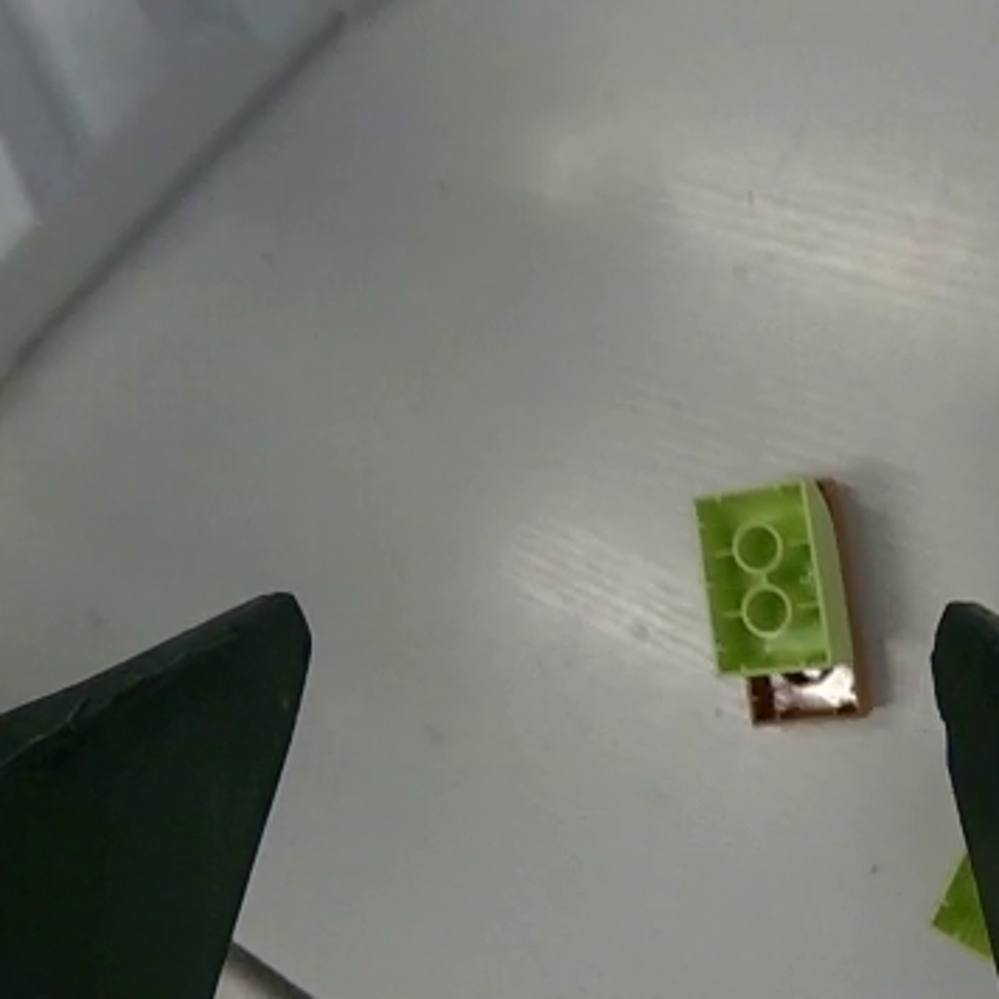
(1) Tell me the distance between the camera and the lime green studded plastic brick at x=778, y=604.
a: 175.4 centimeters b: 51.9 centimeters c: 95.4 centimeters d: 28.2 centimeters
Solution: d
(2) Set the gripper width for the lime green studded plastic brick at x=778, y=604: how wide is it?
a: 3.4 centimeters b: 13.9 centimeters c: 8.7 centimeters d: 5.4 centimeters
Solution: a
